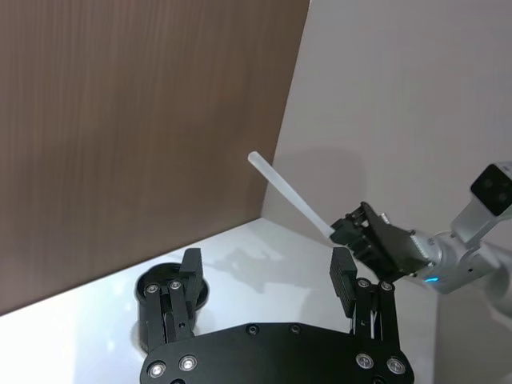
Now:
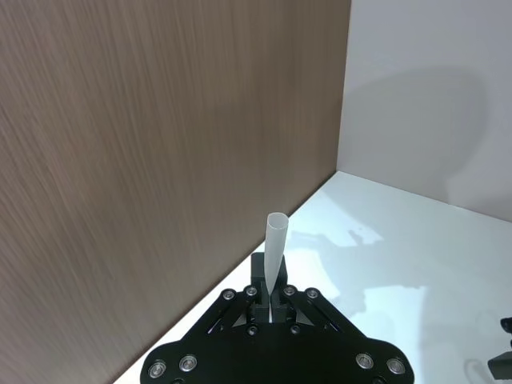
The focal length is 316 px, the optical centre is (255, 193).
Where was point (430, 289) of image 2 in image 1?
[314, 291]
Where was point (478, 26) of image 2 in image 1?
[358, 125]
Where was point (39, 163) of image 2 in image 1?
[79, 91]
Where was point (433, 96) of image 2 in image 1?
[332, 166]
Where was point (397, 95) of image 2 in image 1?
[309, 162]
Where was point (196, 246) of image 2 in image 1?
[143, 214]
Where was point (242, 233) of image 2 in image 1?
[178, 225]
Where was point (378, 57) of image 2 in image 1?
[300, 133]
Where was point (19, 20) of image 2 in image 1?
[107, 16]
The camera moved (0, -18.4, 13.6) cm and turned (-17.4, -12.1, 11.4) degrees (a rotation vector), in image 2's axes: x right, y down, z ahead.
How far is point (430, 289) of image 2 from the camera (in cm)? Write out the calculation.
In image 1: (314, 291)
Lens distortion: small
With the camera's turn undone = (314, 291) rotated by (17.4, 12.1, -11.4) degrees = (393, 175)
Disparity in y = 175 - 289 = -114 px
Pixels from centre = 175 - 193 = -18 px
Depth = (focal length * move down - pixels from centre * move ahead) / disparity = (316 * (-18.4) - (-18) * 13.6) / (-114) = (-5814.4 - (-244.8)) / (-114) = -5569.6 / (-114) = 48.9 cm
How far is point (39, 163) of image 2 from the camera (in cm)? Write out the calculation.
In image 1: (79, 91)
Lens distortion: small
With the camera's turn undone = (79, 91) rotated by (17.4, 12.1, -11.4) degrees = (115, 22)
Disparity in y = 22 - 163 = -141 px
Pixels from centre = 22 - 193 = -171 px
Depth = (focal length * move down - pixels from centre * move ahead) / disparity = (316 * (-18.4) - (-171) * 13.6) / (-141) = (-5814.4 - (-2325.6)) / (-141) = -3488.8 / (-141) = 24.7 cm
